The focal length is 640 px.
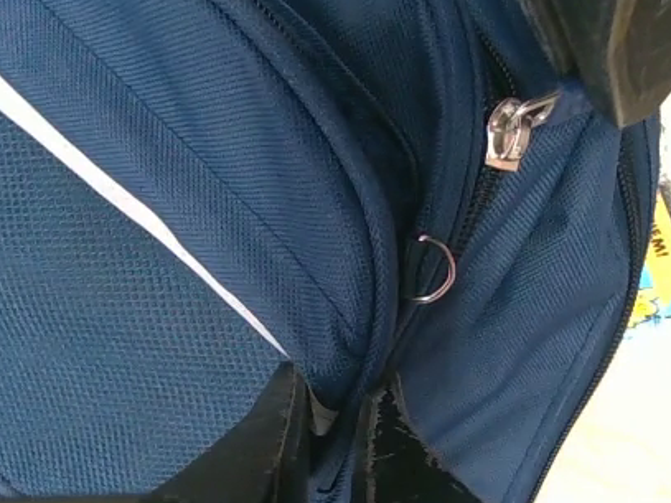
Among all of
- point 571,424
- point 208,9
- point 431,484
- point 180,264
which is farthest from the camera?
point 571,424

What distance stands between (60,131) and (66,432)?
0.075 m

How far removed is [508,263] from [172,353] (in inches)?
3.19

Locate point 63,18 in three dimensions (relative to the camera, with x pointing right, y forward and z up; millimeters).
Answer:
(-58, 142, 49)

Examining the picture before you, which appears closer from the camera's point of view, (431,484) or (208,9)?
(431,484)

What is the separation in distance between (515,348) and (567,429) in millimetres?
38

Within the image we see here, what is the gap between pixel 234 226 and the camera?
136 mm

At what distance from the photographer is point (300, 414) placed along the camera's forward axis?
0.120 meters

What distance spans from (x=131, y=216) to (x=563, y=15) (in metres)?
0.101

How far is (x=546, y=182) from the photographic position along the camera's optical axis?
13.7 centimetres

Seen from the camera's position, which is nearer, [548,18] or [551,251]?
[548,18]

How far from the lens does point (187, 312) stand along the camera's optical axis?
151 millimetres

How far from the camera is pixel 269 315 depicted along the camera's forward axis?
137 mm

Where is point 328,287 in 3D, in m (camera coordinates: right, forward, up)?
(-0.001, 0.134, -0.008)

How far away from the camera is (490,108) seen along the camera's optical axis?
13.3cm

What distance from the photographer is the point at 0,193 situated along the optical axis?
15.7 cm

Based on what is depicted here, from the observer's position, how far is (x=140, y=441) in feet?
0.521
